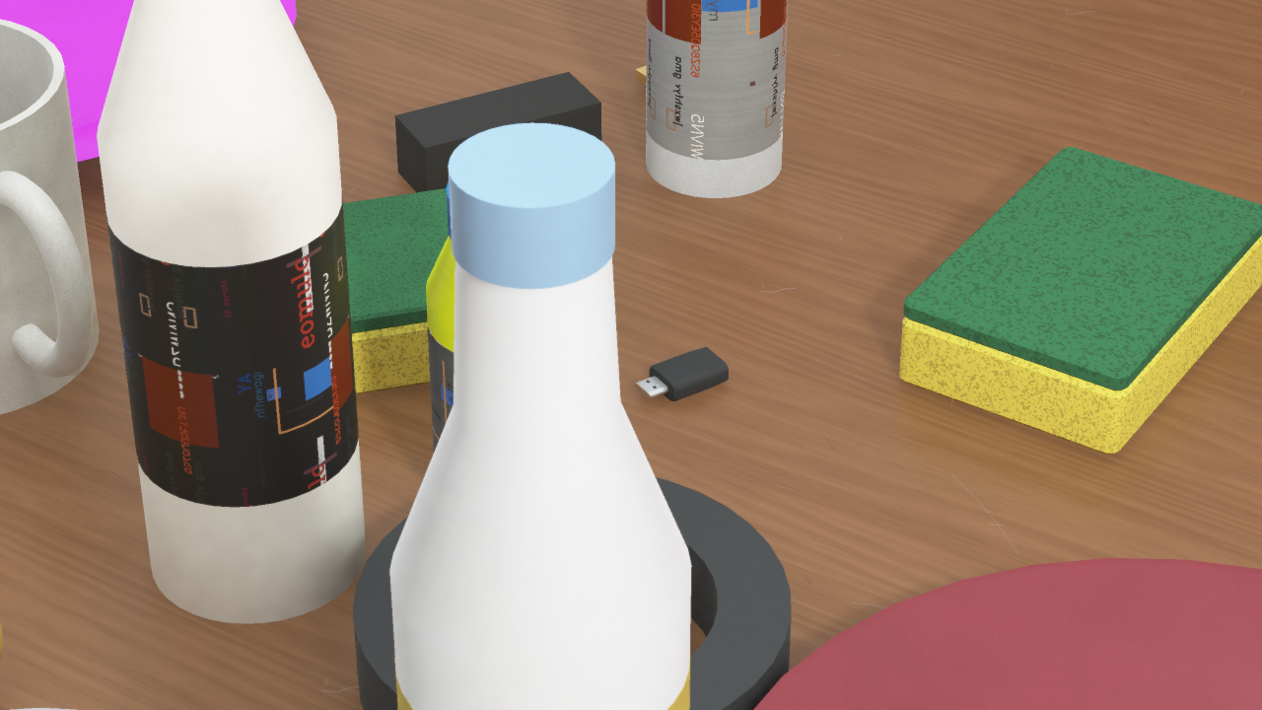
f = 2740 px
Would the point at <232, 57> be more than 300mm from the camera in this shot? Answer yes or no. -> Yes
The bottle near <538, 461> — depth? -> 510mm
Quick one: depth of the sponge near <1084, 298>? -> 823mm
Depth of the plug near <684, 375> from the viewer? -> 829mm
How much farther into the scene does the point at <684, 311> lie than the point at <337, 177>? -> 175mm
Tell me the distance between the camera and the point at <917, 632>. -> 709mm
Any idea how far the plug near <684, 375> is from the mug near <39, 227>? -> 196mm
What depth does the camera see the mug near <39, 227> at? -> 769mm
